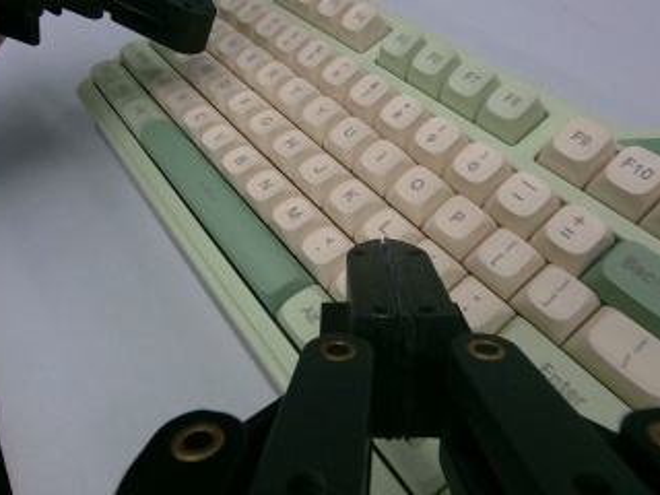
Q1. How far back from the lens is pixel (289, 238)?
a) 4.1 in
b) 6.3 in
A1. b)

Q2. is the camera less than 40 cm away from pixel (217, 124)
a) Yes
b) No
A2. a)

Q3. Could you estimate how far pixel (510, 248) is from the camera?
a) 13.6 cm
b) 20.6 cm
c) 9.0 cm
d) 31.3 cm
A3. a)

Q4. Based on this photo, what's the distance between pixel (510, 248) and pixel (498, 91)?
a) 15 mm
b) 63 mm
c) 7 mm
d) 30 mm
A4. b)

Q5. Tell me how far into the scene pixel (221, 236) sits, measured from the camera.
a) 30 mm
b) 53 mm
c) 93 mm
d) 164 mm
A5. d)

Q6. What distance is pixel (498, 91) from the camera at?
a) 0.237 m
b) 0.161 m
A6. b)

